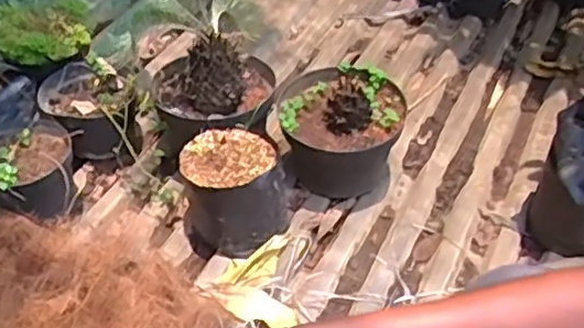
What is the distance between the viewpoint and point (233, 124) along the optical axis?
1066 millimetres

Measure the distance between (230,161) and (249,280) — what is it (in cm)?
18.4

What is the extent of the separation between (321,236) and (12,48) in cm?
63.9

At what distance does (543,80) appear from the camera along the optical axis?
141.2 cm

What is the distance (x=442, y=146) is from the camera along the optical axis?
49.14 inches

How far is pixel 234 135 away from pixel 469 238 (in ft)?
1.38

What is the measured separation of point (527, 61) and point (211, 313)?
90.1 cm

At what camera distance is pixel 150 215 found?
44.74 inches

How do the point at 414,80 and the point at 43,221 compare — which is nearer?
the point at 43,221

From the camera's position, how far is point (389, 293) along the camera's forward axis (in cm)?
101.3

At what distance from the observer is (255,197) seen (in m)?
1.00

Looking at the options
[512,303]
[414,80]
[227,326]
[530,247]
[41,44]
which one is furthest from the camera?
[414,80]

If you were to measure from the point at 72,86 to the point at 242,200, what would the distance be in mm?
440

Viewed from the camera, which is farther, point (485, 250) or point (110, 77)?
point (110, 77)

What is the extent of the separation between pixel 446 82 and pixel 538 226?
42.6 cm

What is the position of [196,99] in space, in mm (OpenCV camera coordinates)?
(-158, -107, 1132)

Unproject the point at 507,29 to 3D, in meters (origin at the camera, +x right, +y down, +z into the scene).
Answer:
(0.486, -0.304, 1.545)

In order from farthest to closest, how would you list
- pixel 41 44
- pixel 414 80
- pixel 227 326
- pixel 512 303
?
pixel 414 80
pixel 41 44
pixel 227 326
pixel 512 303

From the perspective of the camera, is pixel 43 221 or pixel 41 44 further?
pixel 41 44

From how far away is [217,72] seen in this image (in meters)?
1.10

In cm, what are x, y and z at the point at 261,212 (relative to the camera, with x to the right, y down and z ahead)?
(-4.6, 7.4, 102.1)

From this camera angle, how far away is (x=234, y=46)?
1138 millimetres

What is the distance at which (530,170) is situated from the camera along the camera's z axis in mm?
1189
